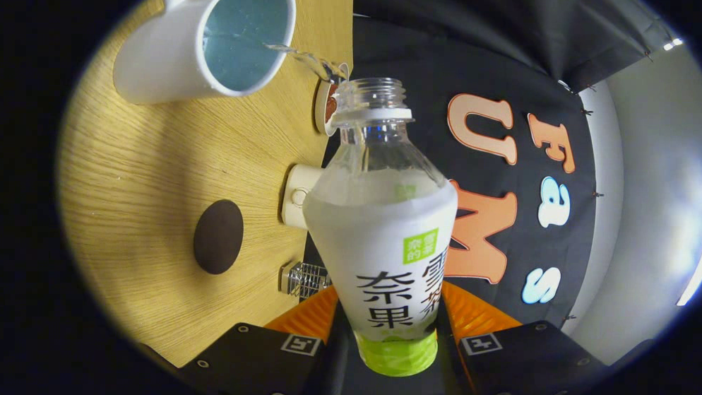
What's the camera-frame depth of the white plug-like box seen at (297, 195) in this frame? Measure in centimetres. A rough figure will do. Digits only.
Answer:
40
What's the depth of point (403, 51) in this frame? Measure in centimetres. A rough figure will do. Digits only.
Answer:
72
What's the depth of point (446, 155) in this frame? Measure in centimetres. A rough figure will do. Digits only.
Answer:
67
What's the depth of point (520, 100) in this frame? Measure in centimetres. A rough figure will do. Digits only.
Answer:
70
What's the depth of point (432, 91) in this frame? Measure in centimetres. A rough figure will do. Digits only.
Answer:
70
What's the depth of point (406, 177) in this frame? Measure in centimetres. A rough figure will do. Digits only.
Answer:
7
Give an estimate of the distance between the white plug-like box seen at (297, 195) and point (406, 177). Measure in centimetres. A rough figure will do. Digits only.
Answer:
35
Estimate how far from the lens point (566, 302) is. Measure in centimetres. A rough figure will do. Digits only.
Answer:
62
